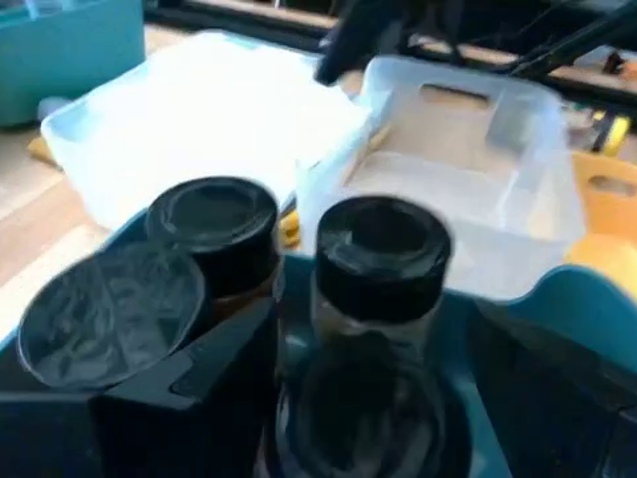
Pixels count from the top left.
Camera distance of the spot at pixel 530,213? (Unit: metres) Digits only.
0.309
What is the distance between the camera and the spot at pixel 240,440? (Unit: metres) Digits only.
0.076
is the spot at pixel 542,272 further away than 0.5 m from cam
Nope.
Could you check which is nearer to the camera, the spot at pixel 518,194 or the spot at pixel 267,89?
spot at pixel 518,194
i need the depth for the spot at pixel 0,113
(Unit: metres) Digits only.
0.350
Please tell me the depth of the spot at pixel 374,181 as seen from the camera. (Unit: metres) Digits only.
0.357
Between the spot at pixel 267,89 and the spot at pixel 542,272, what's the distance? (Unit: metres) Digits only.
0.320
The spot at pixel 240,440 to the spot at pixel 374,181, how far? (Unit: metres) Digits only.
0.299
